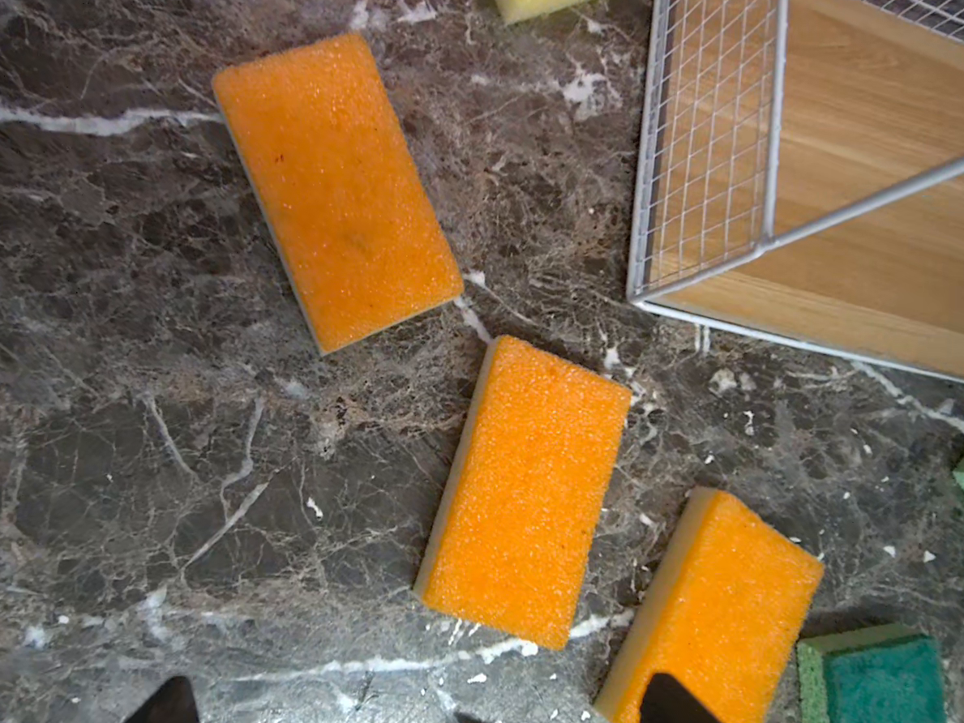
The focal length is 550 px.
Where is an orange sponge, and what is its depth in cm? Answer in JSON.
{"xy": [503, 569], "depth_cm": 23.5}
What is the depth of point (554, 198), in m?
0.277
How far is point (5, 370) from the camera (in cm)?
21.7
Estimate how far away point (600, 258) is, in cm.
28.1
